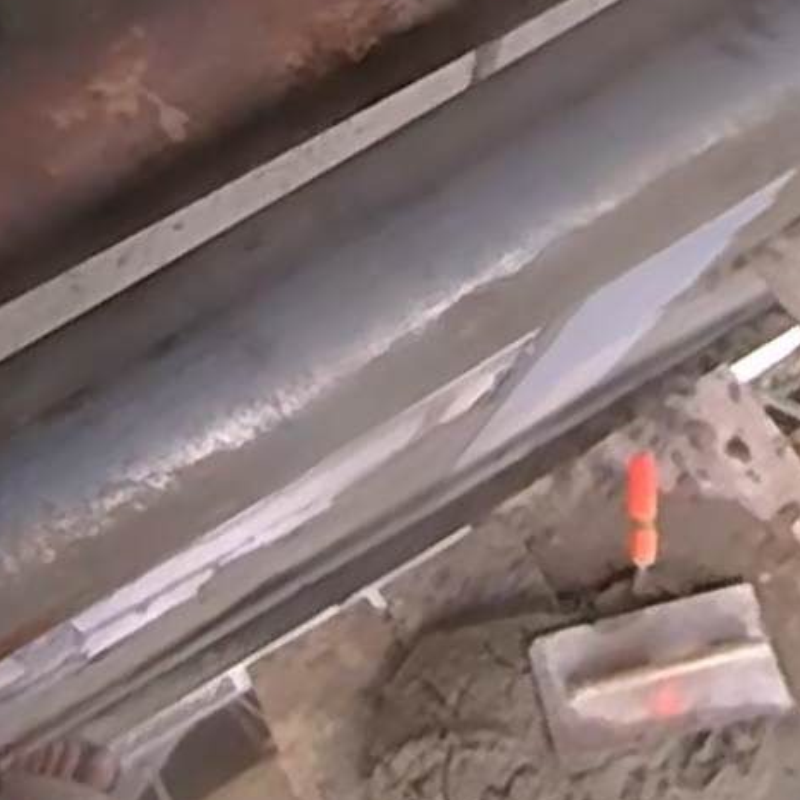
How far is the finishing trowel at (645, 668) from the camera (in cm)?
169.8
